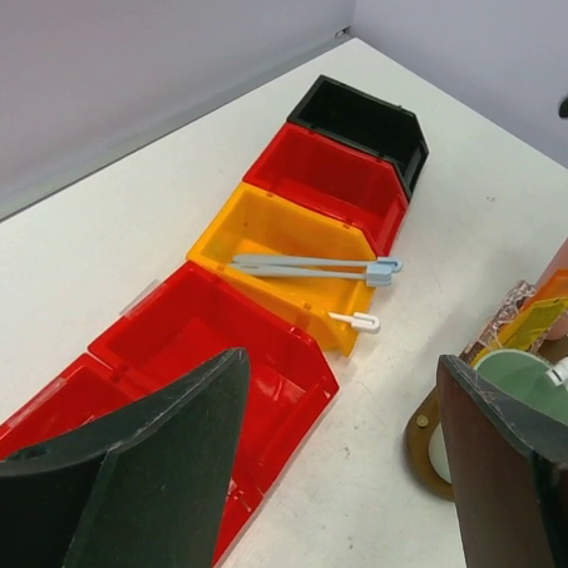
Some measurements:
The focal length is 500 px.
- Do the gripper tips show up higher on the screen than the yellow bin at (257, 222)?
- no
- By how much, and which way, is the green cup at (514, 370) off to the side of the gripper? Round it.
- 0.13 m to the right
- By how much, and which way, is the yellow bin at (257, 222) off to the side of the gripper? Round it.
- 0.11 m to the left
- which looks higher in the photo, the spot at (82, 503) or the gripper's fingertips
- the gripper's fingertips
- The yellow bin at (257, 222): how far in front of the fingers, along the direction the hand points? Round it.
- 0.34 m
